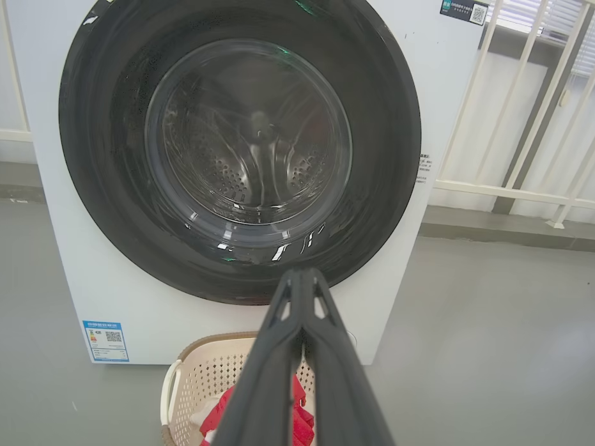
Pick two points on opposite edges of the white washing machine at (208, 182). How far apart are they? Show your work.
Actual size ≈ 58.2 cm
Edge pixels: (43, 182), (432, 182)
Apparent size = 432 - 43 = 389 px
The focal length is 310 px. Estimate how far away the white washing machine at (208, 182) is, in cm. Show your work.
Distance = focal length * actual size / apparent size = 310 * 58.2 / 389 = 46.4 cm
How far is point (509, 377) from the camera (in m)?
0.726
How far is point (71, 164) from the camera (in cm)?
39.2
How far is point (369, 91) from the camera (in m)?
0.402
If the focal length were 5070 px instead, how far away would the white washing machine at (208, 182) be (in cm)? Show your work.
Distance = focal length * actual size / apparent size = 5070 * 58.2 / 389 = 758.5 cm
